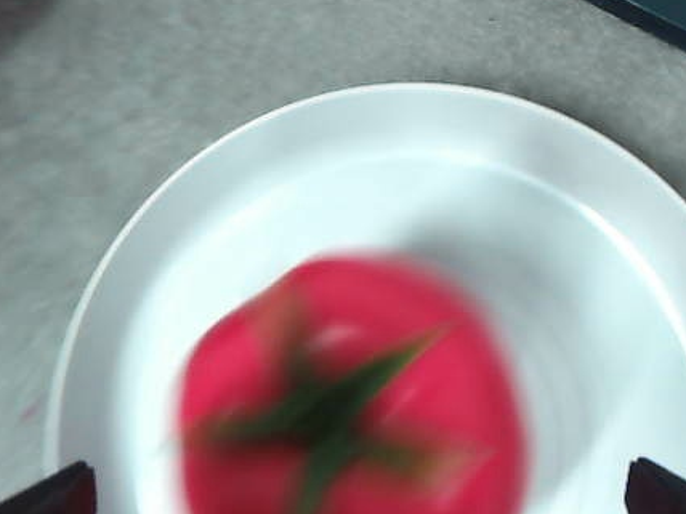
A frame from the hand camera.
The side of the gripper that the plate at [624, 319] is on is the right.
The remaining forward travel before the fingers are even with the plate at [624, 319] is 67 mm.
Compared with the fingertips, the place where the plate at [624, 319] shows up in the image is higher.
